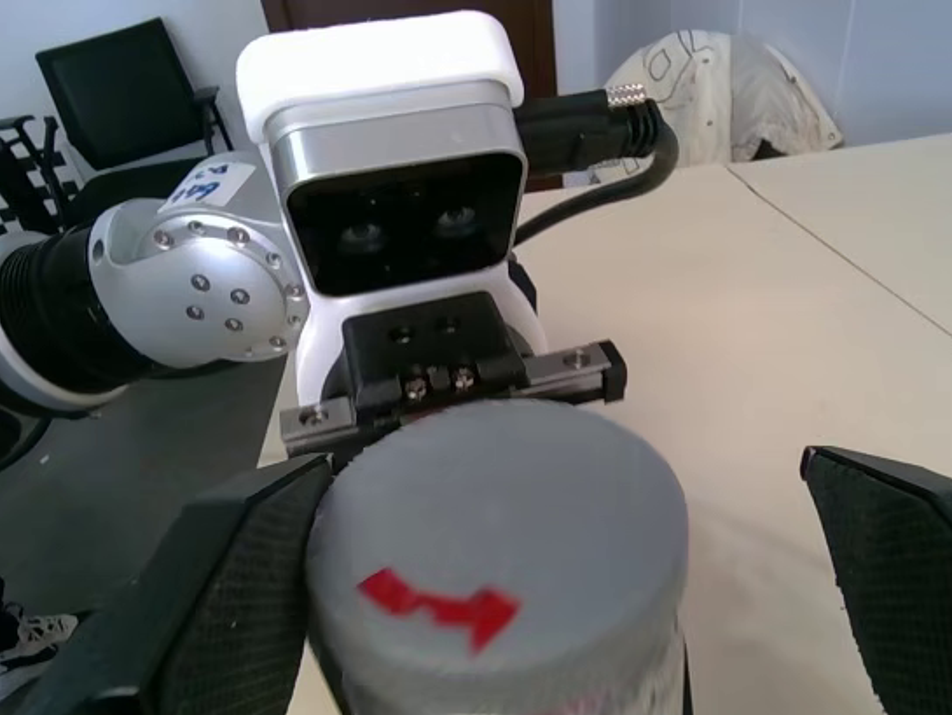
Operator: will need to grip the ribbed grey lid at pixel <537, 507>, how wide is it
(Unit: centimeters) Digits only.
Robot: 4.6
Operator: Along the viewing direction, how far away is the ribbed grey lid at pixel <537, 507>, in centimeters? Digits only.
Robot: 8.4
